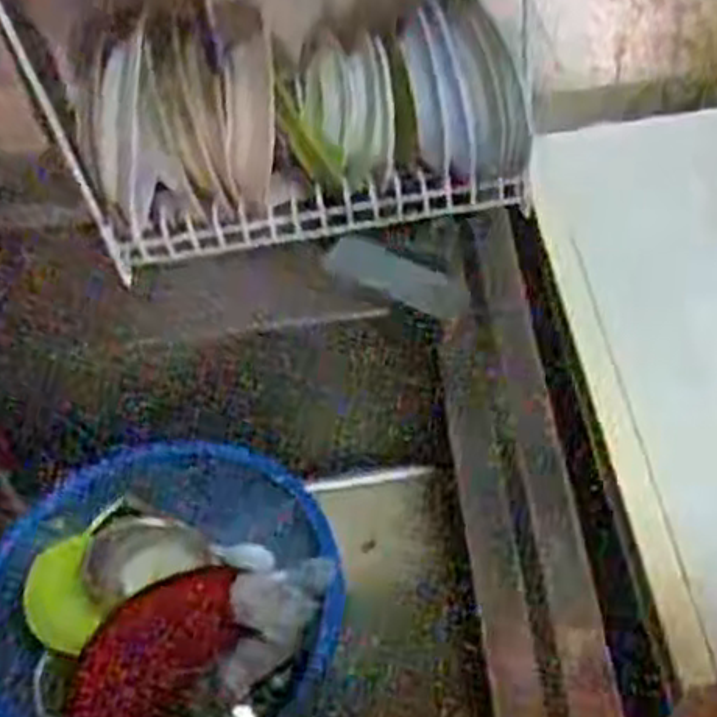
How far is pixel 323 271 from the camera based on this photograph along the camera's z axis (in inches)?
46.56

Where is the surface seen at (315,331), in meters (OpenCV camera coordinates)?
(-0.048, -0.032, 1.220)

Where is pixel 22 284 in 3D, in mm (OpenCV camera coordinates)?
(-347, -78, 1141)

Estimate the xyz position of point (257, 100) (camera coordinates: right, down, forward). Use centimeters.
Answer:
(-10.0, -25.7, 106.0)

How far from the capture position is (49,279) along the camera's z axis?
1.138m

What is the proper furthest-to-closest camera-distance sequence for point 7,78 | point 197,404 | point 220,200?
point 197,404, point 220,200, point 7,78

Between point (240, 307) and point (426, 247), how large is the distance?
0.707 feet

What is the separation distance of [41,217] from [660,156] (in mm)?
687

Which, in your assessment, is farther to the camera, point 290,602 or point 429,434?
point 429,434

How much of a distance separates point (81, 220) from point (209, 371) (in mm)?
237

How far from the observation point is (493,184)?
113.8 centimetres

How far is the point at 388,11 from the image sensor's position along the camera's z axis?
117.9 centimetres

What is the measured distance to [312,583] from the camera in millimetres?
1155

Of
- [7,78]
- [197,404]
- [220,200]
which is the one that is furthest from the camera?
[197,404]

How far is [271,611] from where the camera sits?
1.129 meters

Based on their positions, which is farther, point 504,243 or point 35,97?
point 504,243

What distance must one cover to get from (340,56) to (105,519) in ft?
1.867

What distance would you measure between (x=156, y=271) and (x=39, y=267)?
0.116m

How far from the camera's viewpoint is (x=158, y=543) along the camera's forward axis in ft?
3.922

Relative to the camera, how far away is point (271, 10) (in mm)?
1212

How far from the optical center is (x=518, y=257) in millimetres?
1184

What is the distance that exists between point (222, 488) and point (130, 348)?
21.0 cm

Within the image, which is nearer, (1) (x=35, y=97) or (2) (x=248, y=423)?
(1) (x=35, y=97)
